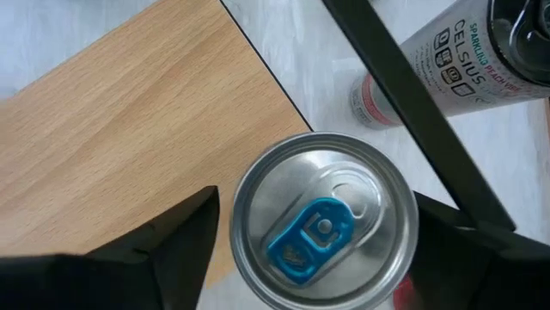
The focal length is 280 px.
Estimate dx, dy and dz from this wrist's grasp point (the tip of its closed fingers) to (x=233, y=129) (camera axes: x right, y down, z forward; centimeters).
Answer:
(-3.9, -3.7, 8.9)

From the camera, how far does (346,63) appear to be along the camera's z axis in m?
0.26

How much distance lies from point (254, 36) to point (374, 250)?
8.81 inches

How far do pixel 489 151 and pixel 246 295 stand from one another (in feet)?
0.87

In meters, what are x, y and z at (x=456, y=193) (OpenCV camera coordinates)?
(0.055, 0.011, 0.083)

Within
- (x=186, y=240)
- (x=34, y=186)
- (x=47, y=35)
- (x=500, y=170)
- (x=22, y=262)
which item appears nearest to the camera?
(x=22, y=262)

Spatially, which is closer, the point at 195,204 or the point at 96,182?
the point at 195,204

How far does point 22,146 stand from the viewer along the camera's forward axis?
7.40 inches

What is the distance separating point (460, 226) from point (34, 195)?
9.55 inches

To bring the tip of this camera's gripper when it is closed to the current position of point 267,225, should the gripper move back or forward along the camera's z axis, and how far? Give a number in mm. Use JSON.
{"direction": "back", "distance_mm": 27}

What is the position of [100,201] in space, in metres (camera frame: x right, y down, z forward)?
(-0.120, 0.031, 0.191)

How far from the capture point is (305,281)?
76 millimetres

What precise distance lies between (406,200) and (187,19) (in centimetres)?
18.9

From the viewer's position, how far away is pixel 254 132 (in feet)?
0.65

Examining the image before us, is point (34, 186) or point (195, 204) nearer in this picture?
point (195, 204)

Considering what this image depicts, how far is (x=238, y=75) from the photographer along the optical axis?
0.653 ft

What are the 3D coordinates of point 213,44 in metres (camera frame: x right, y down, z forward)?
(-0.043, -0.079, 0.198)

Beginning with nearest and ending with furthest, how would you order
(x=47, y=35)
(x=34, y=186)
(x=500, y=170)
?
(x=34, y=186) < (x=47, y=35) < (x=500, y=170)

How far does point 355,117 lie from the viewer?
256 mm

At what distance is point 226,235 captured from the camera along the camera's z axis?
0.20 meters

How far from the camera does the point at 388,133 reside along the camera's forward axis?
0.849 feet

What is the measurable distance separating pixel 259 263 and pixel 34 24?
29.6cm

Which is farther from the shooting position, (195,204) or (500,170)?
(500,170)

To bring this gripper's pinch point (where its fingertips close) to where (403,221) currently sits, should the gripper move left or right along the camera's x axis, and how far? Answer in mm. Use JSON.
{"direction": "right", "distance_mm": 27}

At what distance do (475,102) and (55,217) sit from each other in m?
0.26

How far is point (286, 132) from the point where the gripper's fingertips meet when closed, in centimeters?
9.9

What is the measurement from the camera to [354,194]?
80mm
